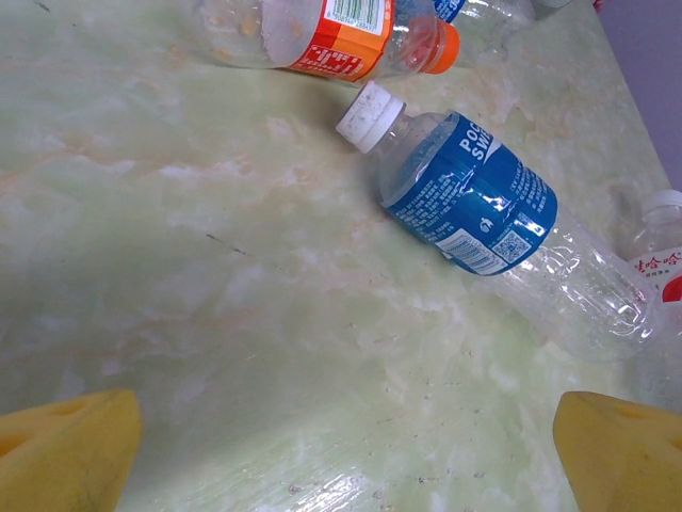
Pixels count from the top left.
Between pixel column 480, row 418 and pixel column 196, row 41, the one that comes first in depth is pixel column 196, row 41.
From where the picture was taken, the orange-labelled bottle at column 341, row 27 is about 18.6 cm away.
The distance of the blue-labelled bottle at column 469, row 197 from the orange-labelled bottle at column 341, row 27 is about 9.6 cm.
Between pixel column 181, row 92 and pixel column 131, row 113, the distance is 2.6 cm.
